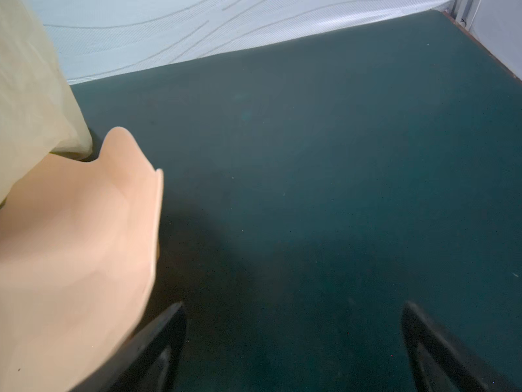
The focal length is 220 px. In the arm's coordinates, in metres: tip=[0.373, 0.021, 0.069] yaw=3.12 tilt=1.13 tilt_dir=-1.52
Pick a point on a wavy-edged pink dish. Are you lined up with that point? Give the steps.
Wavy-edged pink dish: at (54, 254)
Where the gripper would land, going straight down: (298, 338)
Error right in the picture ~ -0.212 m
Error up in the picture ~ 0.057 m
Picture right, in the arm's axes = (cos(yaw), sin(yaw)) = (cos(3.12), sin(3.12)) = (-1.000, 0.022)
Picture up, in the arm's axes = (-sin(yaw), cos(yaw)) = (-0.022, -1.000)
Move = error right * picture right + error up * picture up = -0.212 * (-1.000, 0.022) + 0.057 * (-0.022, -1.000) = (0.211, -0.062) m
Target = tip + move = (0.373, 0.021) + (0.211, -0.062) = (0.584, -0.041) m
Length of the move = sqrt(0.211**2 + (-0.062)**2) = 0.220 m
Lined up (within 0.02 m)? 0.220 >= 0.02, so no
